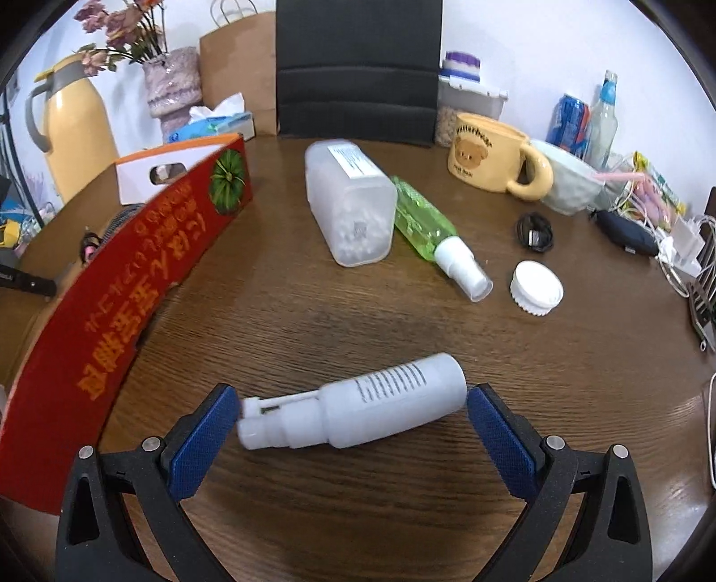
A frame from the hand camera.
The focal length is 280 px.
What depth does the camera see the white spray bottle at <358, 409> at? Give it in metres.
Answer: 0.096 metres
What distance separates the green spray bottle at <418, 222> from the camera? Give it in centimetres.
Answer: 18.0 centimetres
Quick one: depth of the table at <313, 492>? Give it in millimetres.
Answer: 97 millimetres
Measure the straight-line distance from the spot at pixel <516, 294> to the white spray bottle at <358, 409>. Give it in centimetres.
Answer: 13.6 centimetres
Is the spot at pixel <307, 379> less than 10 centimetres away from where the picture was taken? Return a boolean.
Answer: false
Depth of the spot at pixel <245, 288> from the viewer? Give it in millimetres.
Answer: 172 millimetres
